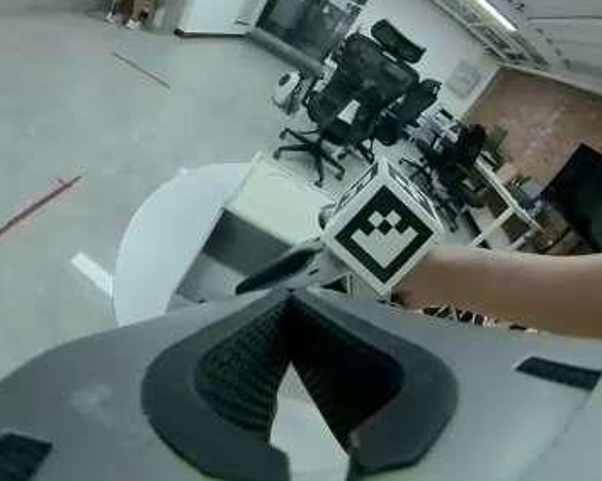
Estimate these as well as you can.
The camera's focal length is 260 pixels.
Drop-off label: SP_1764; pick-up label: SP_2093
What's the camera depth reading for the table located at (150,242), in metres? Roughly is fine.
0.3

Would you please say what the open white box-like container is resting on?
The open white container appears to be resting on a white, rounded tabletop.

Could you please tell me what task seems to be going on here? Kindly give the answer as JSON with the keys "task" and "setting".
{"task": "a person appears to be handling a hand-held device with a marker cube near an open white box or drawer", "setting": "office or lab space"}

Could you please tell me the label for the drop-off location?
The drop-off label is SP_1764.

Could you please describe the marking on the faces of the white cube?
The cube's faces carry black-and-white, blocky square patterns that look like fiducial markers.

